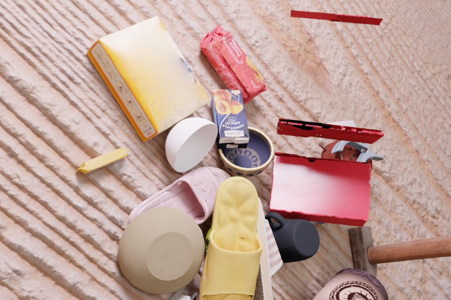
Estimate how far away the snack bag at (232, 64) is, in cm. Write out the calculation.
Opposite edges: (208, 32), (255, 96)
Real span ≈ 17.1 cm
Span in the image = √((255 − 208)² + (96 − 32)²) = 79 px
Focal length ≈ 490 px
Distance from the camera = focal length × real span / span in the image = 490 × 17.1 / 79 = 106.1 cm
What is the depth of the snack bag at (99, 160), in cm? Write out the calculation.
Opposite edges: (77, 170), (128, 149)
Real span ≈ 9.5 cm
Span in the image = √((128 − 77)² + (170 − 149)²) = 55 px
Distance from the camera = focal length × real span / span in the image = 490 × 9.5 / 55 = 84.6 cm
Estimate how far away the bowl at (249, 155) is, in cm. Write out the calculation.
Opposite edges: (225, 170), (270, 138)
Real span ≈ 11.3 cm
Span in the image = √((270 − 225)² + (170 − 138)²) = 55 px
Distance from the camera = focal length × real span / span in the image = 490 × 11.3 / 55 = 100.7 cm
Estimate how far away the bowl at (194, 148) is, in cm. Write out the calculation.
Opposite edges: (189, 117), (189, 170)
Real span ≈ 10.0 cm
Span in the image = 170 − 117 = 53 px
Distance from the camera = focal length × real span / span in the image = 490 × 10.0 / 53 = 92.5 cm
